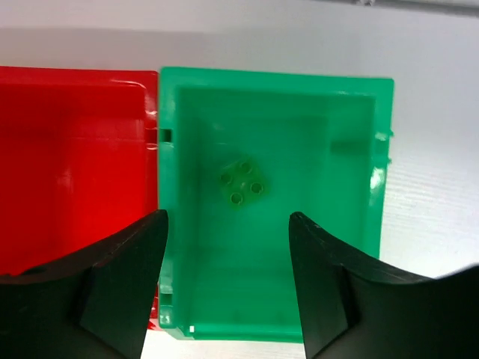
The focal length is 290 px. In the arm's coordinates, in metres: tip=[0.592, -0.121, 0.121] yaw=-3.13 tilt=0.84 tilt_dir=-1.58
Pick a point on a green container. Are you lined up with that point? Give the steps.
Green container: at (310, 136)
Where the gripper would land, going straight down: (227, 201)
Offset right in the picture ≈ 0.065 m
Offset up in the picture ≈ 0.050 m
Picture right, in the arm's axes = (cos(yaw), sin(yaw)) = (cos(-3.13), sin(-3.13)) = (-1.000, -0.012)
Picture up, in the arm's axes = (-sin(yaw), cos(yaw)) = (0.012, -1.000)
Move = offset right × picture right + offset up × picture up = 0.065 × (-1.000, -0.012) + 0.050 × (0.012, -1.000) = (-0.064, -0.051) m
New position = tip + move = (0.592, -0.121) + (-0.064, -0.051) = (0.528, -0.172) m
Length of the move = √((-0.064)² + (-0.051)²) = 0.082 m
Lined up (within 0.02 m)? 0.082 ≥ 0.02, so no
